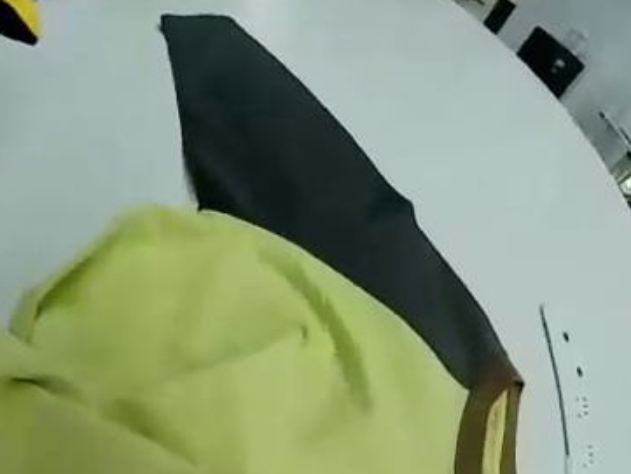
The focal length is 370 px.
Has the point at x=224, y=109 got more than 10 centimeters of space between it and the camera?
yes
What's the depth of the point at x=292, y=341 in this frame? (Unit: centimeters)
16.7 centimeters
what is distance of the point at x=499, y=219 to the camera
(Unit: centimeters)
31.6 centimeters
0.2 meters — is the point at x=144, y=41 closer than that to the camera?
no
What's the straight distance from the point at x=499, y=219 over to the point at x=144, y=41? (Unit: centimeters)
38.0 centimeters
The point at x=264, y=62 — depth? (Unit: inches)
13.0 inches
